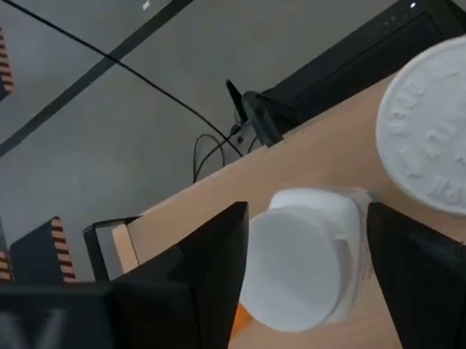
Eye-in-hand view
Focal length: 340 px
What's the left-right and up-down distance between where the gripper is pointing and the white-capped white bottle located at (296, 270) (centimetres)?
0.6cm to the left, 1.2cm down
